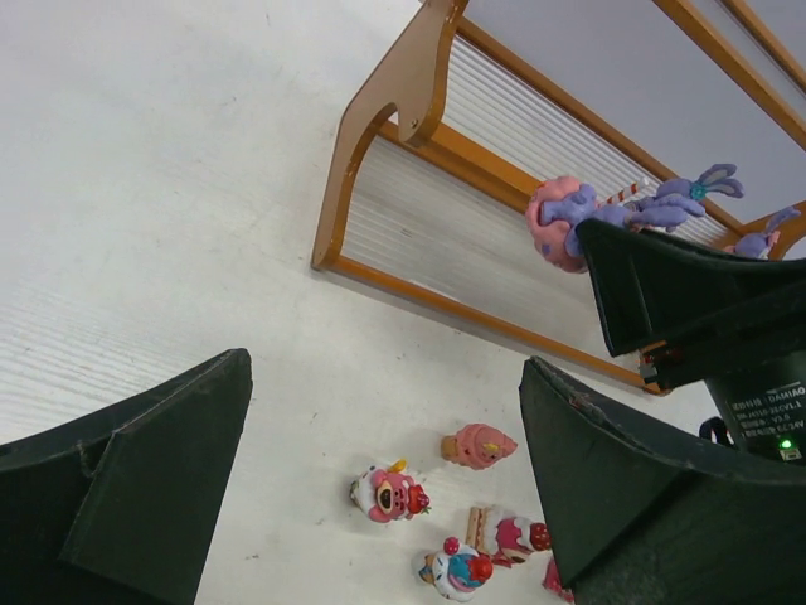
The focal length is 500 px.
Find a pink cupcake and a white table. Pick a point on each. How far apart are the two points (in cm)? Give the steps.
Pink cupcake: pixel (479, 446), depth ≈ 39.7 cm
White table: pixel (151, 189), depth ≈ 37.5 cm
Gap in the image plane ≈ 32.4 cm
Depth gap = 39.7 - 37.5 = 2.2 cm
Distance = √(gap in the image plane² + depth gap²) = √(32.4² + 2.2²) = 32.5 cm
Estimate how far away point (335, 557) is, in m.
0.366
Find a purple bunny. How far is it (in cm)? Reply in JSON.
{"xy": [668, 213], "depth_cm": 41.9}
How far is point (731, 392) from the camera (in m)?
0.229
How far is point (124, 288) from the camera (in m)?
0.343
